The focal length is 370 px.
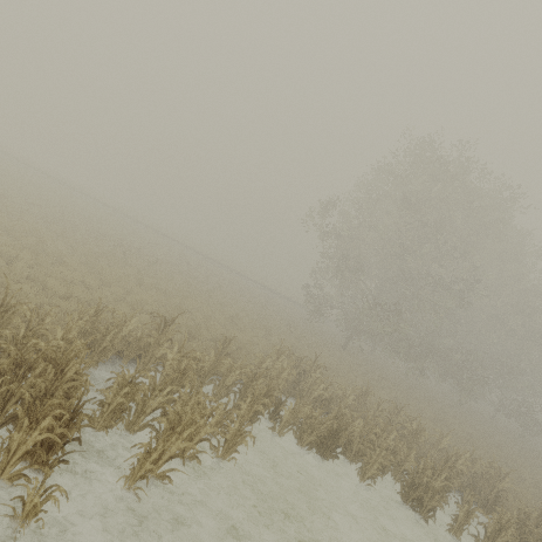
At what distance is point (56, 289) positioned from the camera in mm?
11783

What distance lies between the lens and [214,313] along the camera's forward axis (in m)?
20.0

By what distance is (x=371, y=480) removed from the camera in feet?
38.4

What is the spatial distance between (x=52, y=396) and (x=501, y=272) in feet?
111

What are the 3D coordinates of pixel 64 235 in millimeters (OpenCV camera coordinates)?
(-11206, -1889, 19887)

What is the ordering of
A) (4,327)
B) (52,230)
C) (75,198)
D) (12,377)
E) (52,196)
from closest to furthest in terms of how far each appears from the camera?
(12,377) → (4,327) → (52,230) → (52,196) → (75,198)

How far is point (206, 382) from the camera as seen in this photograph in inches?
494

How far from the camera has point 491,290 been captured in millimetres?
32103

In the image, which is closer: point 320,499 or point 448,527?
point 320,499

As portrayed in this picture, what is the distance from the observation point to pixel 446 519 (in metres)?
12.7

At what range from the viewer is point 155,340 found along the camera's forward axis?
33.9 feet

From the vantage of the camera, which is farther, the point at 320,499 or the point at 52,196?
the point at 52,196

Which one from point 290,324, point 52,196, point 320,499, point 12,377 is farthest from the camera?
point 52,196

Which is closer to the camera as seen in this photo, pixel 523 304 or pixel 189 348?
pixel 189 348

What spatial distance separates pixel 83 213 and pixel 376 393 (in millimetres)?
25371

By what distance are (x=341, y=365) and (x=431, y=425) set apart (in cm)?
581

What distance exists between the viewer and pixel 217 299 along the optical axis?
25698 mm

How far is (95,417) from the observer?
739 centimetres

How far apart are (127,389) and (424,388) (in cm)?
3276

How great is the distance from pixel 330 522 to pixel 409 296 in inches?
802
